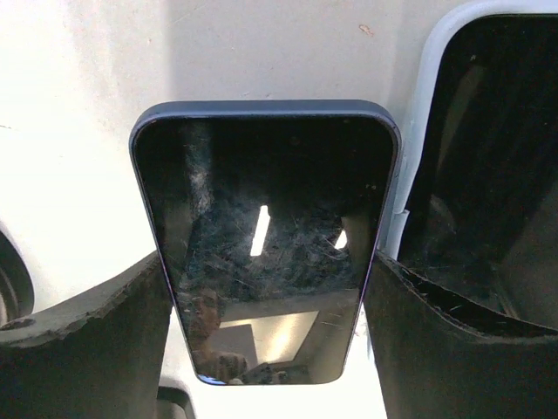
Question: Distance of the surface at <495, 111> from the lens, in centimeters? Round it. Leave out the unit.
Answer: 10

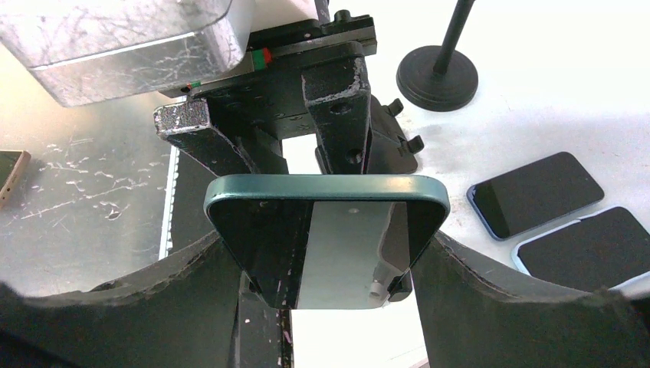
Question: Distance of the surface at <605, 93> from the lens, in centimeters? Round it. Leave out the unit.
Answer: 45

